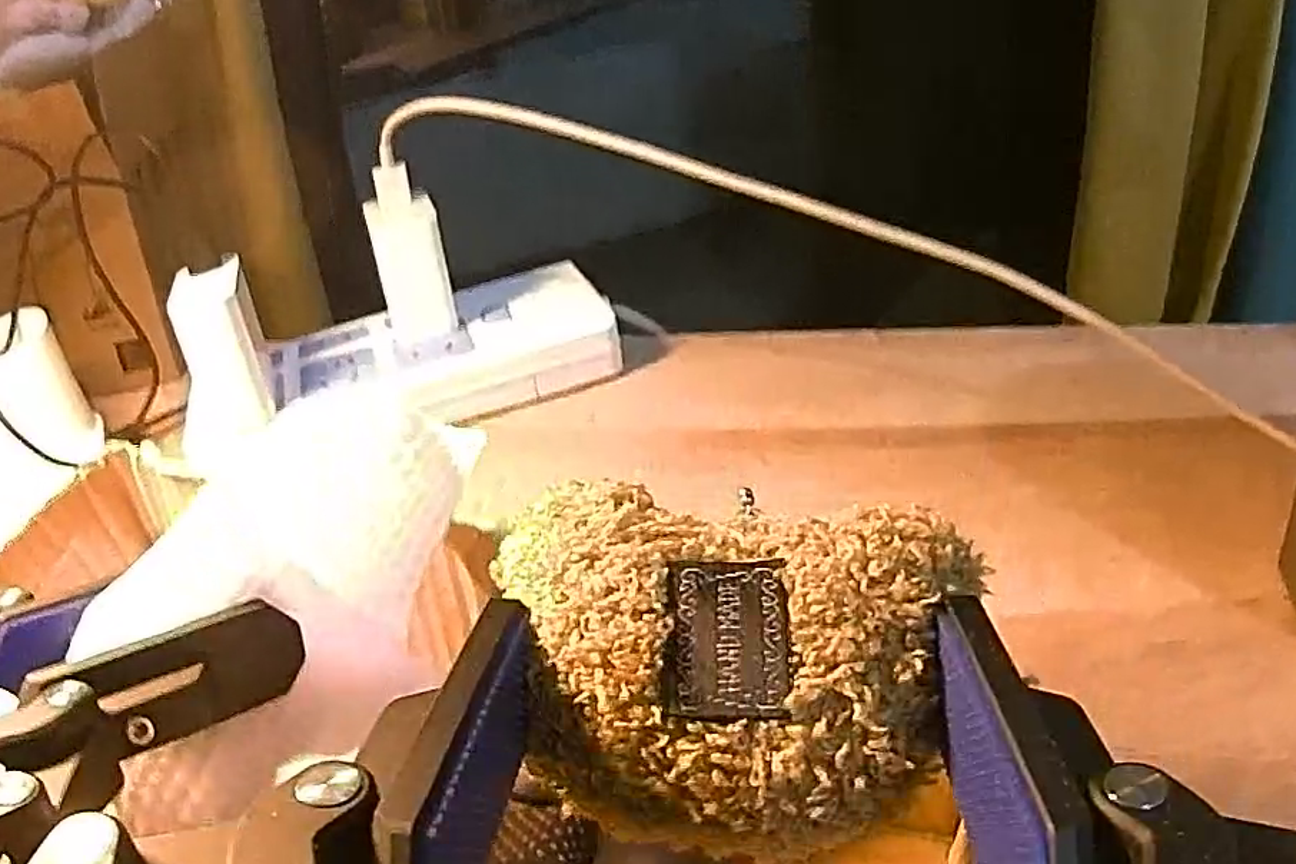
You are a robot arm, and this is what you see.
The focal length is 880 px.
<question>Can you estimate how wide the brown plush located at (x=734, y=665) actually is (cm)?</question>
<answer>About 5.2 cm across.</answer>
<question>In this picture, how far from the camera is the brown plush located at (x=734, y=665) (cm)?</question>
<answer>The camera is 10.8 cm from the brown plush located at (x=734, y=665).</answer>
